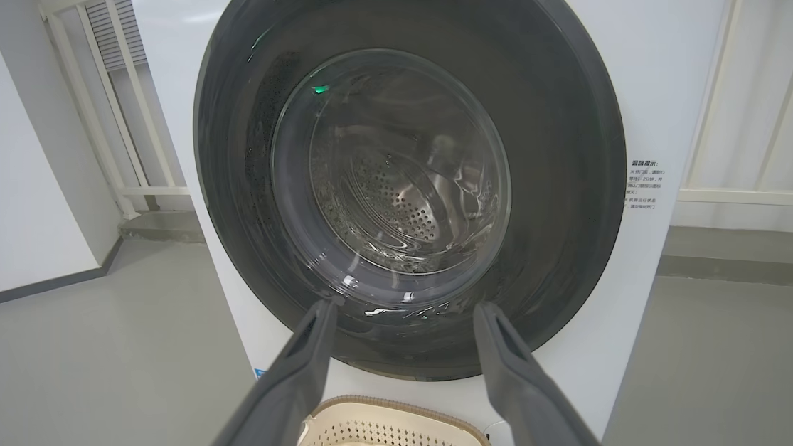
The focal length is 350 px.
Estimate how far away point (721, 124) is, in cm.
92.3
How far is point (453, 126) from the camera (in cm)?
35.9
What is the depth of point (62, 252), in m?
1.272
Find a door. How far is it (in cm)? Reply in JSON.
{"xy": [565, 176], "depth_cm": 29.8}
